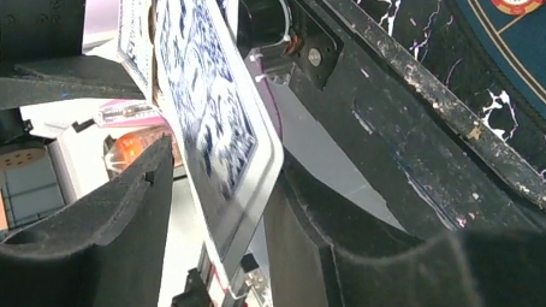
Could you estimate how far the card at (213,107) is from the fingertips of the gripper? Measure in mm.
27 millimetres.

